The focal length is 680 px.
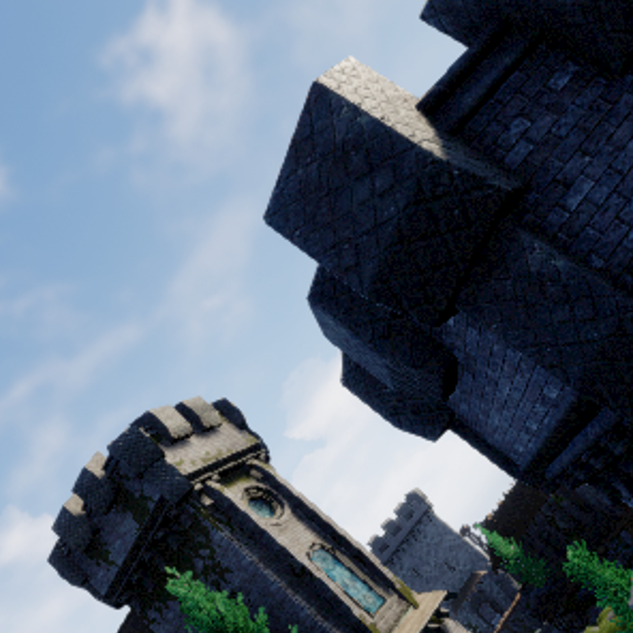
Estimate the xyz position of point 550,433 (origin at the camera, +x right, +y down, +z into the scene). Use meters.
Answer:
(2.48, 1.23, 6.95)

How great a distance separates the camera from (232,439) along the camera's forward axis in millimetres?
33608

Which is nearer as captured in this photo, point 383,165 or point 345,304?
point 383,165

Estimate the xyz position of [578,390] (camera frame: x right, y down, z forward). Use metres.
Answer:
(2.10, 0.59, 5.24)

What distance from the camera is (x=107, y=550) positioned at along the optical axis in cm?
3072

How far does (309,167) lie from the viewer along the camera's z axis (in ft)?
18.8

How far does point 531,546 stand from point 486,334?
64878 millimetres

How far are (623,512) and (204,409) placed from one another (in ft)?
136

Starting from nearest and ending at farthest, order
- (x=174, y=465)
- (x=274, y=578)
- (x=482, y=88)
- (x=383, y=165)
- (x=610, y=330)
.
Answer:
1. (x=610, y=330)
2. (x=383, y=165)
3. (x=482, y=88)
4. (x=274, y=578)
5. (x=174, y=465)

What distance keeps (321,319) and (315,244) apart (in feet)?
7.89

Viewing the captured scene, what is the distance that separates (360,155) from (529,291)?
5.65ft

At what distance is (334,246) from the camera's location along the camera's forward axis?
5788 millimetres

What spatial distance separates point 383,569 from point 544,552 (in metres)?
39.9

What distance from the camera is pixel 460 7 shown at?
21.2ft

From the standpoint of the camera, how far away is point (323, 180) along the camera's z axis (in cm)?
567

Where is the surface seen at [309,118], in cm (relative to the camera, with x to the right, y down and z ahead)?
(-4, -160, 559)

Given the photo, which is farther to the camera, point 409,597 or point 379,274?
point 409,597

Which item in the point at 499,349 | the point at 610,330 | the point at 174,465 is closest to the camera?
the point at 610,330

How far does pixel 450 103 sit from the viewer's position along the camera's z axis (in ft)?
19.3

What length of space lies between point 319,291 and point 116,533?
84.2ft

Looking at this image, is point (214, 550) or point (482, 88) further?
point (214, 550)

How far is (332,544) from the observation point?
31032 mm

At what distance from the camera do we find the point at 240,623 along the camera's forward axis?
21.9 metres
